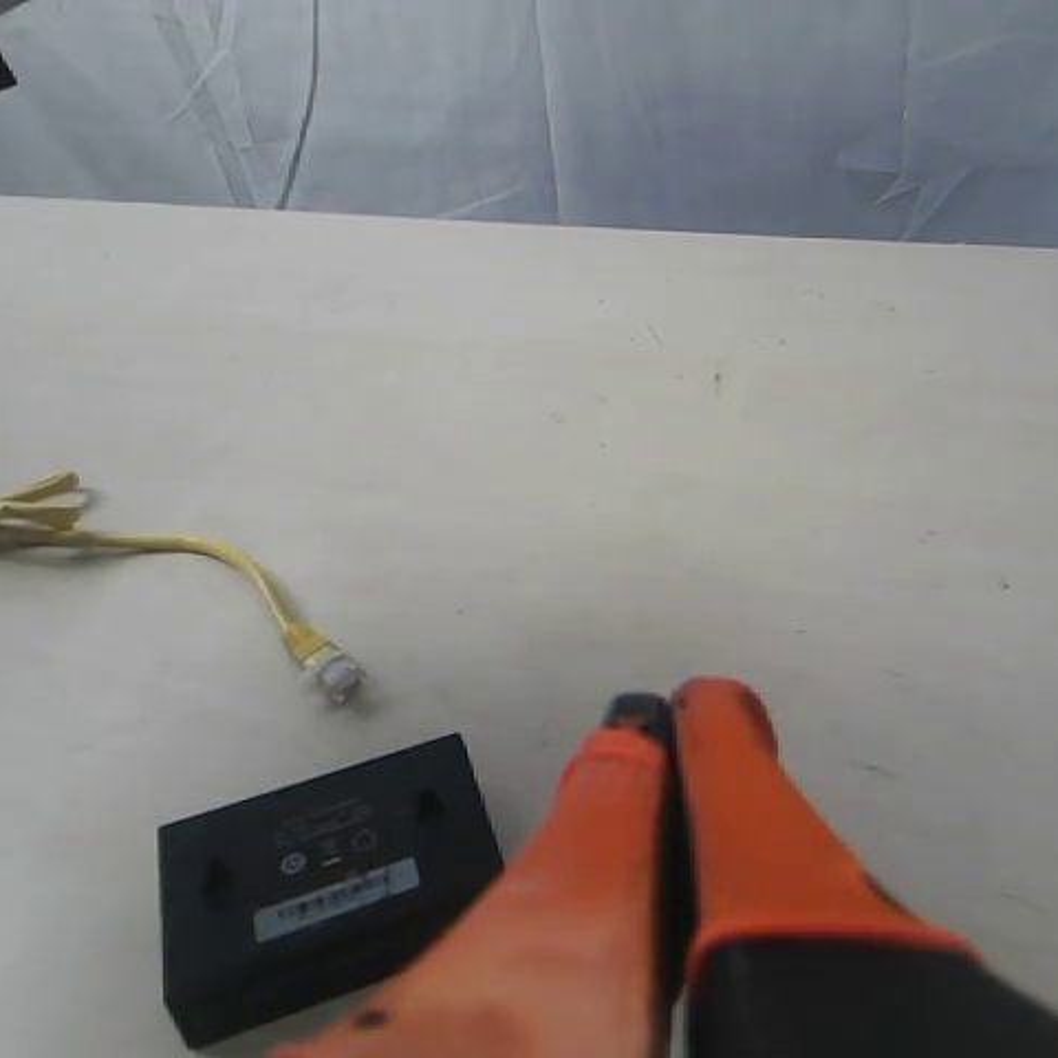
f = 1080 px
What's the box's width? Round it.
6 centimetres
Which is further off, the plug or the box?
the plug
